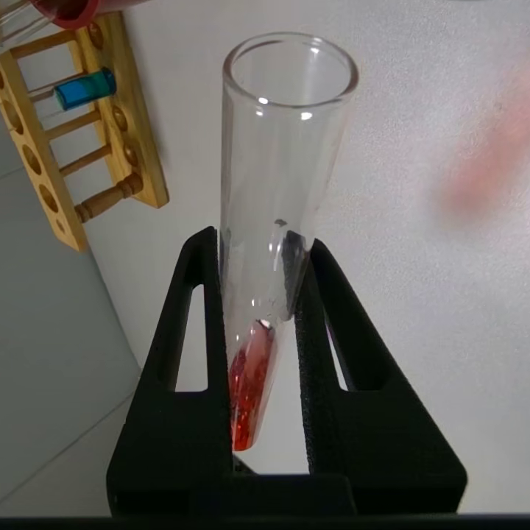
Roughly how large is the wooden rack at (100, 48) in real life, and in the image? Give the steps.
Actual size ≈ 12.6 cm
Opposite edges: (49, 35), (115, 204)
Size in the image = √((115 - 49)² + (204 - 35)²) = 181 px
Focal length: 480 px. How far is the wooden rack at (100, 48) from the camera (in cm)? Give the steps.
Distance from the camera = focal length · actual size / size in the image = 480 · 12.6 / 181 = 33.4 cm
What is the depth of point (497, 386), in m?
0.238
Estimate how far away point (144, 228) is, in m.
0.466
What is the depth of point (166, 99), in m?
0.322
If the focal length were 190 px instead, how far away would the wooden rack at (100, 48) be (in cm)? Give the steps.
Distance from the camera = focal length · actual size / size in the image = 190 · 12.6 / 181 = 13.2 cm
